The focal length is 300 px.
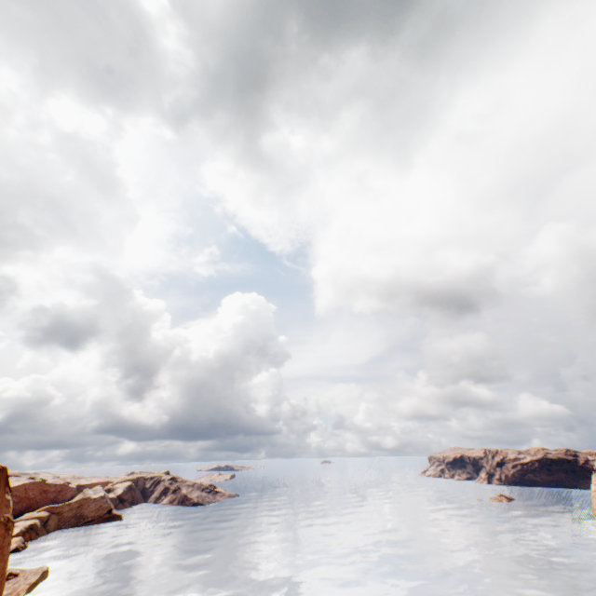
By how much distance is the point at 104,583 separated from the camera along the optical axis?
49531mm

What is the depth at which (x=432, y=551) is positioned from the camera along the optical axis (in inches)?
2336

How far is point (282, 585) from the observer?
47125mm

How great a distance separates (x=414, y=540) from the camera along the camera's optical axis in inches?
2611

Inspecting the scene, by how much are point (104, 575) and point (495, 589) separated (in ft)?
211

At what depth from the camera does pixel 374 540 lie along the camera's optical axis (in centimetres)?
6706

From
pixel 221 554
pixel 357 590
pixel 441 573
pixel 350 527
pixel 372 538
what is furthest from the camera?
pixel 350 527

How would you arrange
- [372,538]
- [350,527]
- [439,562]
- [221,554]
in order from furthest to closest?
[350,527] → [372,538] → [221,554] → [439,562]

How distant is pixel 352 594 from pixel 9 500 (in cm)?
4882

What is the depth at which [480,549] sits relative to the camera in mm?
59594

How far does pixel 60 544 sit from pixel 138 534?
1657 cm

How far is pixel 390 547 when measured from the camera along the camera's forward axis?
2469 inches

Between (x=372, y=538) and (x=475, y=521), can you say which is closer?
(x=372, y=538)

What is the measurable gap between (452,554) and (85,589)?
212ft

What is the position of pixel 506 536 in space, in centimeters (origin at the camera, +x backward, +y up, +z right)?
(-6694, -5365, 4675)

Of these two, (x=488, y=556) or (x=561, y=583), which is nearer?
(x=561, y=583)

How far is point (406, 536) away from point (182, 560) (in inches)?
1936

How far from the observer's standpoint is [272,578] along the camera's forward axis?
1943 inches

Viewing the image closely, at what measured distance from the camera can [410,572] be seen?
165ft

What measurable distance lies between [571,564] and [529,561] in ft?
20.0

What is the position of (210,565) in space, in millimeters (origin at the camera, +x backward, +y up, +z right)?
(-55719, -50060, -16280)

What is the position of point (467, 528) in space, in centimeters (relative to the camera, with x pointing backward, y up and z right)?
(-7406, -5728, 4224)

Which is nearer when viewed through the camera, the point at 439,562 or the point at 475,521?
the point at 439,562
